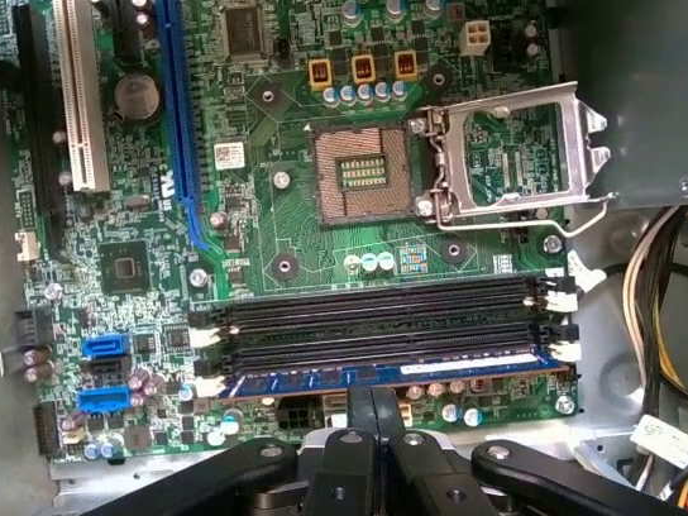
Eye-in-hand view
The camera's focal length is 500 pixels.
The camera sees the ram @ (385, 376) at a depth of 0.20m.
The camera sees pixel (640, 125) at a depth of 0.17m.
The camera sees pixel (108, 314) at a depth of 0.23m.
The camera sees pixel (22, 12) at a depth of 0.21m.
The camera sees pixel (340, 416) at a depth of 0.21m.
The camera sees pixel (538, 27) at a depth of 0.22m.
